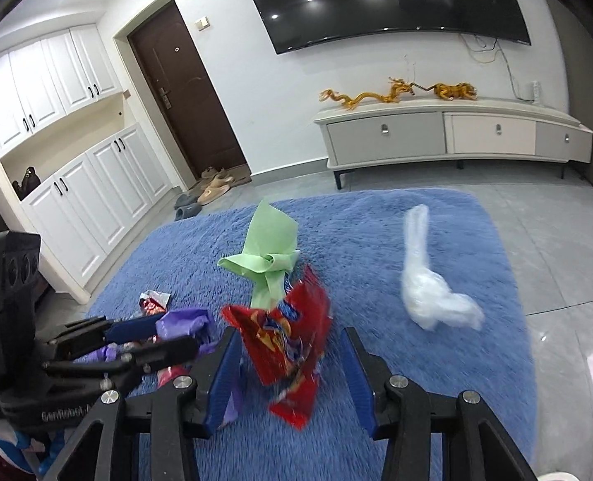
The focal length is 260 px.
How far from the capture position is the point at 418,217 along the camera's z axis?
0.17 metres

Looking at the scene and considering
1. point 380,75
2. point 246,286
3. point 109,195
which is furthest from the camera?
point 109,195

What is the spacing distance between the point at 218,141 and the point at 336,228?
2.34m

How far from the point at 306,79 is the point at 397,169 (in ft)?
2.42

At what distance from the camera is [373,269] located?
211 millimetres

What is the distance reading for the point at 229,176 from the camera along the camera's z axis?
2.09 m

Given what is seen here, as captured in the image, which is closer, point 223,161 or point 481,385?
point 481,385

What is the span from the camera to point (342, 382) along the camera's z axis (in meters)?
0.14

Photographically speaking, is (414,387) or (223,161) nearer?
(414,387)

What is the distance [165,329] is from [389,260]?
191mm

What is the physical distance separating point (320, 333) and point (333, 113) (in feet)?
4.16

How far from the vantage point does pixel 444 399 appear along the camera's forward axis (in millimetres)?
62

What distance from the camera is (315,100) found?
134.1cm

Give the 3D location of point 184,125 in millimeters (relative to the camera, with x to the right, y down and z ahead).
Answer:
(-1101, -1191, 2196)

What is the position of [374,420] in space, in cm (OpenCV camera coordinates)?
(2.4, 5.3, 6.0)

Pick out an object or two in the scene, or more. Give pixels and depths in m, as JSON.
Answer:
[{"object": "red snack bag", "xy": [290, 341], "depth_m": 0.129}, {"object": "white plastic bag", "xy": [427, 283], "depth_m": 0.150}]

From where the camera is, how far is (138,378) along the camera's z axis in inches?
4.16

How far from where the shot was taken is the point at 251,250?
0.20m
